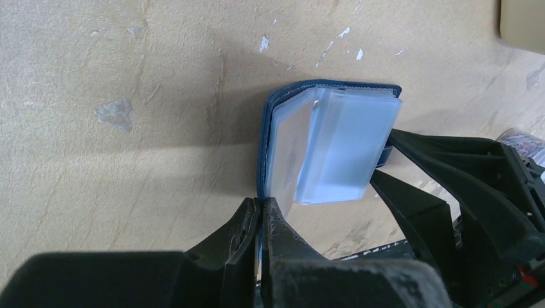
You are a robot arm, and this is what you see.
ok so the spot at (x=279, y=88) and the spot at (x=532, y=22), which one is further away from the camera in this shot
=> spot at (x=532, y=22)
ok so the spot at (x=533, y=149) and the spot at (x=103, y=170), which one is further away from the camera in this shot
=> spot at (x=533, y=149)
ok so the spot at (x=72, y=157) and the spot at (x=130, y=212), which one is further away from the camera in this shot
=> spot at (x=130, y=212)
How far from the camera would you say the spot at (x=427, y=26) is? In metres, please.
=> 0.198
